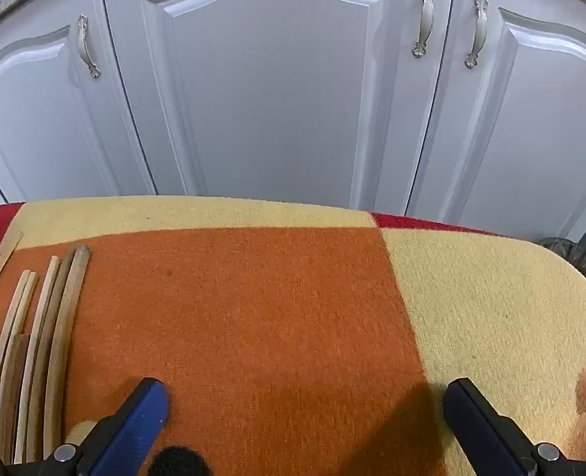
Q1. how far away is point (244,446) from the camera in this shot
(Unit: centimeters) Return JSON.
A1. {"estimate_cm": 8.9}

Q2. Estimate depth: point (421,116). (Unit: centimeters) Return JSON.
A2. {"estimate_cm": 41.2}

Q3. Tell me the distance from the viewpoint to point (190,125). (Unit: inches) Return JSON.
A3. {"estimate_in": 17.9}

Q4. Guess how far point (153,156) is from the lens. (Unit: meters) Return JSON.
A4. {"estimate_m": 0.497}

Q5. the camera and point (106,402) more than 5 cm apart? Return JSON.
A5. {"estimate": true}

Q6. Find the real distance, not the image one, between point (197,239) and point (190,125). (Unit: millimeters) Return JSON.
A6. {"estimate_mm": 362}

